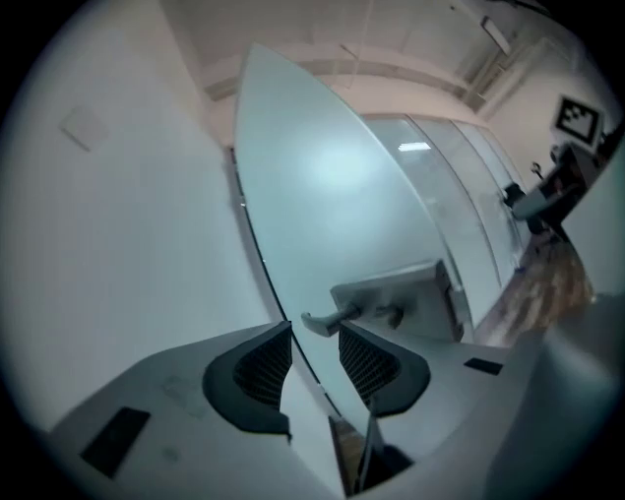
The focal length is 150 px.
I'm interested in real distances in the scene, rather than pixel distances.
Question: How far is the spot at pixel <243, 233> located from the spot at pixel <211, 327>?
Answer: approx. 67.1 cm

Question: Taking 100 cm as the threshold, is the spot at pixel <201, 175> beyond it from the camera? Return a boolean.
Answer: false

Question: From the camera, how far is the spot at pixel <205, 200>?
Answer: approx. 57.1 cm

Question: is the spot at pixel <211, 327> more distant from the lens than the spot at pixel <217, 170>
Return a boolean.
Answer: false

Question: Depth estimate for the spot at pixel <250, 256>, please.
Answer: approx. 88.9 cm

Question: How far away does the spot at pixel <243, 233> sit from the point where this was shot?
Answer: approx. 91.5 cm

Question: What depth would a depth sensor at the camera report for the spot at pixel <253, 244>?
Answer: approx. 93.6 cm

